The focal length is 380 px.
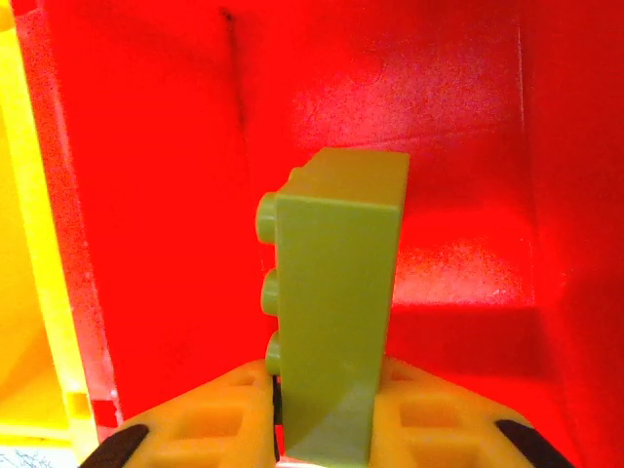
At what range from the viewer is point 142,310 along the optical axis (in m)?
0.09

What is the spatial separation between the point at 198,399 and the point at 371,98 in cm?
10.7

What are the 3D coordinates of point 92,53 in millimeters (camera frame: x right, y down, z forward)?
(-50, -40, 84)

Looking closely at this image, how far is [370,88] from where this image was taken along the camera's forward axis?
0.431 ft

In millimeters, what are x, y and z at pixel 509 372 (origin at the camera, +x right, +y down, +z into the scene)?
(68, 49, 132)

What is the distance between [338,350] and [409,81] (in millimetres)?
96

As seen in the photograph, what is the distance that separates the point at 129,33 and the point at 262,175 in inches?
2.56

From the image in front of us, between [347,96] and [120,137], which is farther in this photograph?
[347,96]

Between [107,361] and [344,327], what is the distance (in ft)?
0.18

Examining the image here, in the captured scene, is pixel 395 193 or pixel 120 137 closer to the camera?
pixel 395 193

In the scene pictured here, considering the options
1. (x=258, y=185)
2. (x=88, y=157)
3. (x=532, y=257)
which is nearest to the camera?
(x=88, y=157)

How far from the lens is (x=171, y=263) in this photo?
4.13 inches

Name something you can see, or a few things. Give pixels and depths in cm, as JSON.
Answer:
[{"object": "lime green brick", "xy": [336, 302], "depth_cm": 6.7}]

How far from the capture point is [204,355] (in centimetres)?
11.7

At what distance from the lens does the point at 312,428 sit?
80 mm

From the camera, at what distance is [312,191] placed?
0.209 ft

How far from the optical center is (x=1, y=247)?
0.618 feet

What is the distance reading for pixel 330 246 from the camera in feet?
0.21
